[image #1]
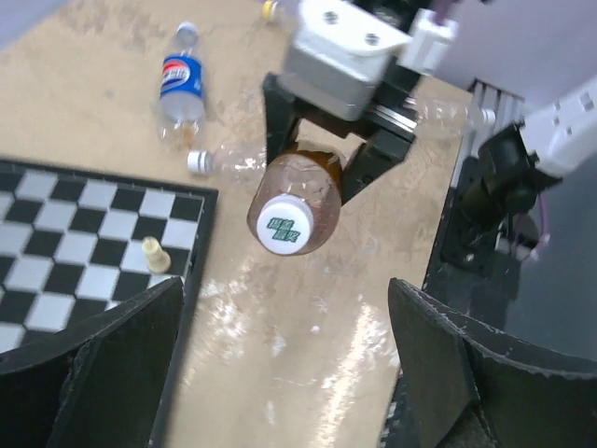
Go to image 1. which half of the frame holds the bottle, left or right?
left
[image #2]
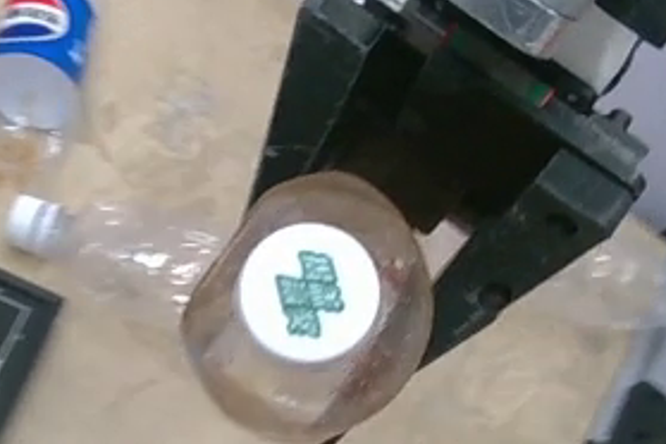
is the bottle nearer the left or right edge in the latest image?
left
